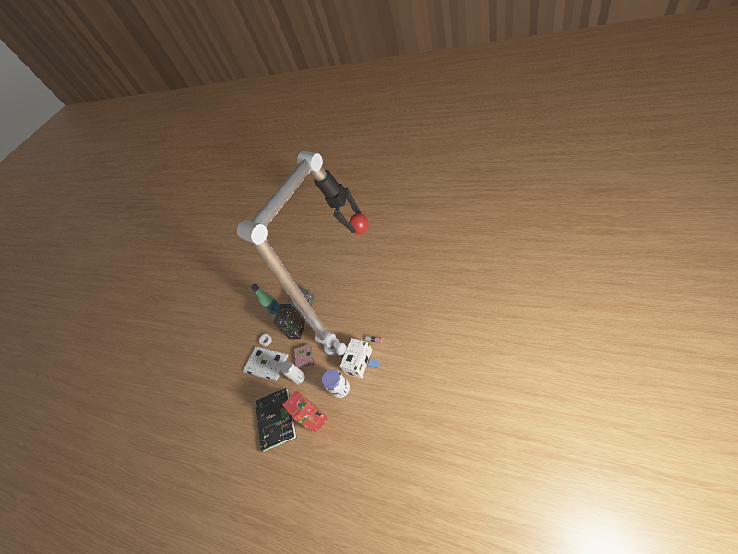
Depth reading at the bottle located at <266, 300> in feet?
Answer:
Around 5.5 ft
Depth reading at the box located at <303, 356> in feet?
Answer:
Around 5.2 ft
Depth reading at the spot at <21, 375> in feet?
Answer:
Around 6.7 ft
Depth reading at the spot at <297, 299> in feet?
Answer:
Around 4.2 ft
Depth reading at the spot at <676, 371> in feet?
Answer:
Around 4.0 ft
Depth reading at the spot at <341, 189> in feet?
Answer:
Around 4.4 ft
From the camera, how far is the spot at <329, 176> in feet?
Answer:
Around 4.2 ft
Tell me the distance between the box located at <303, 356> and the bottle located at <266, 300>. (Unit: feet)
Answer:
Around 1.0 ft
